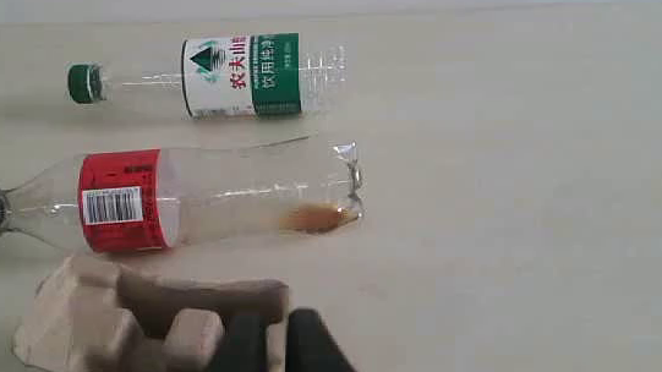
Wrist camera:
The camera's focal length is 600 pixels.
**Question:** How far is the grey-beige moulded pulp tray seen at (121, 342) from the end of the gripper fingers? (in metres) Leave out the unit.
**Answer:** 0.184

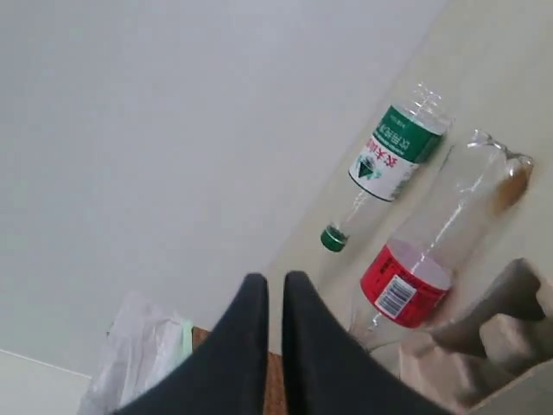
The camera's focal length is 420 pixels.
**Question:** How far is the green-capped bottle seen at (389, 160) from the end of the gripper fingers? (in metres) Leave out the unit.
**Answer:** 0.379

